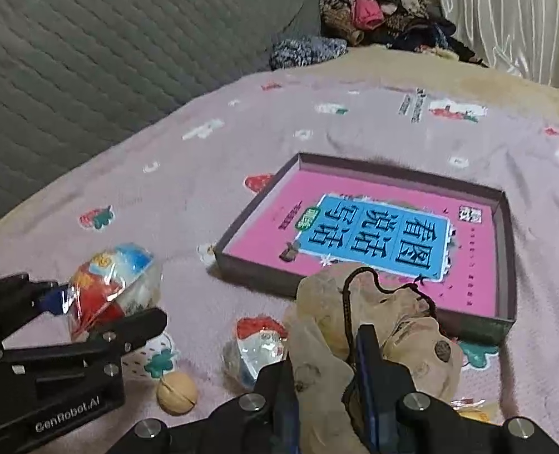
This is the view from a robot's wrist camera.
Query: I need to know: is the box at pixel 506,260 nearer the camera than the walnut at pixel 178,393 is? Answer yes or no.
Result: no
Query: Which one's further back, pixel 476,6 or pixel 519,386? Reply in plain English.
Result: Pixel 476,6 is farther.
Query: i need the depth for pixel 268,255
Answer in millimetres. Reply in plain English.
Result: The depth is 379 mm.
Query: Is pixel 290,92 more distant from the camera than 420 mm? Answer yes or no.
Result: yes
